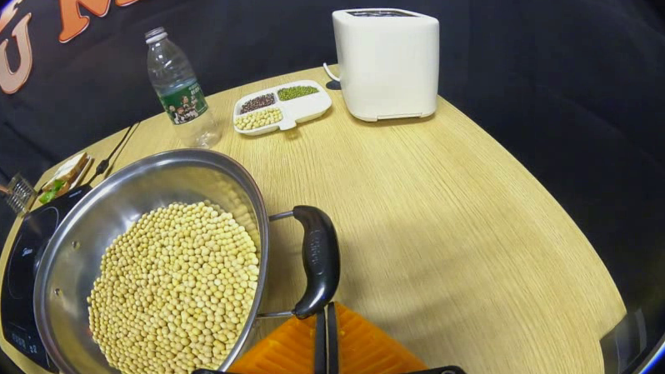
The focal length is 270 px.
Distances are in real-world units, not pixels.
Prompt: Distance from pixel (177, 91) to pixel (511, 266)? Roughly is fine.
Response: They're about 16 in apart.

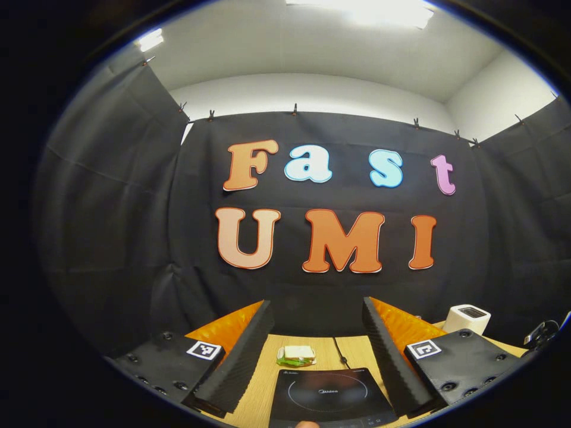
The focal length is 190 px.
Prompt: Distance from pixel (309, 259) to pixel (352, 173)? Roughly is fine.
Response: They're about 20 in apart.

